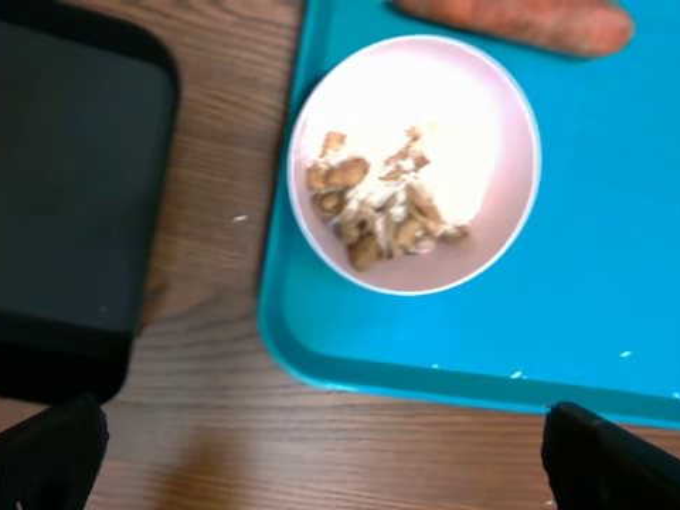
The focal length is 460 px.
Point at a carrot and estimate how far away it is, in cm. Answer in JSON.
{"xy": [577, 27], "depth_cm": 23.0}
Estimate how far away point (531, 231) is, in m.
0.276
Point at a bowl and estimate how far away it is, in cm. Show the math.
Location: (417, 78)
Endpoints: (413, 36), (413, 295)
Size in pixels = 295 − 36 = 259 px
Actual size ≈ 12.0 cm
Distance = focal length × actual size / size in pixels = 460 × 12.0 / 259 = 21.3 cm
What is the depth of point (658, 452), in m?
0.070
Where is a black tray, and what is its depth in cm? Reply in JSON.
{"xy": [27, 87], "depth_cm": 22.7}
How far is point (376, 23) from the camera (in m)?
0.240
